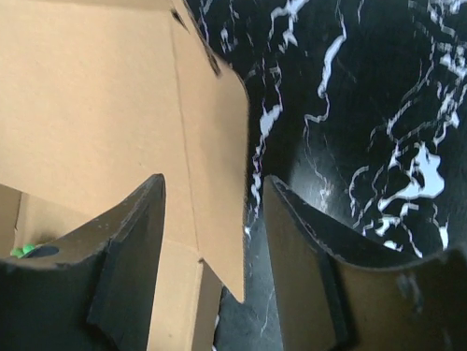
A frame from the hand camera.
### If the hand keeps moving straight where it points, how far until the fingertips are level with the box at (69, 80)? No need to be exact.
approximately 8 cm

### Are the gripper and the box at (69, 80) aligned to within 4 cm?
nope

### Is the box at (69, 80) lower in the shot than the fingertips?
nope

